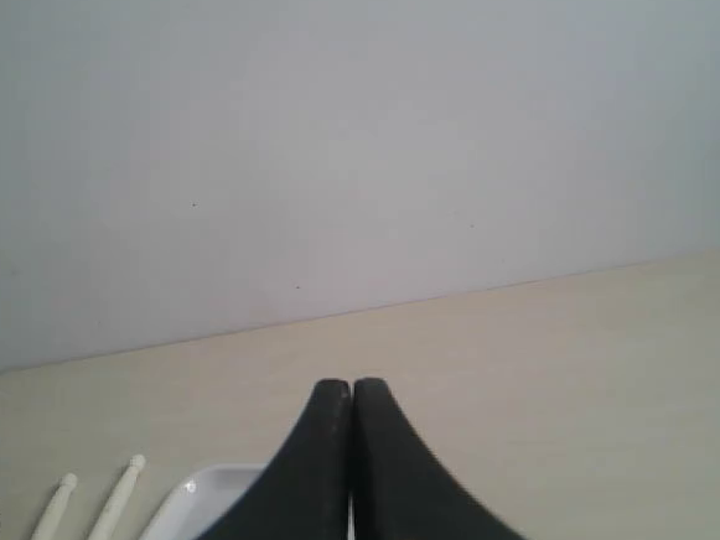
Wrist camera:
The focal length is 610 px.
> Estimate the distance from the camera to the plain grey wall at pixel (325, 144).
roughly 24.9 inches
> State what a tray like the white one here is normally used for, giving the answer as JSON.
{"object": "white tray", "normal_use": "holding or carrying items"}
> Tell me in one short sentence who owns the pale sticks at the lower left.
I can't tell who owns them from the photo.
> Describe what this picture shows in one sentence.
Dark gripper fingers reach over a pale surface with a white tray and two pale sticks with rounded tips at the lower left, in front of a plain grey wall.
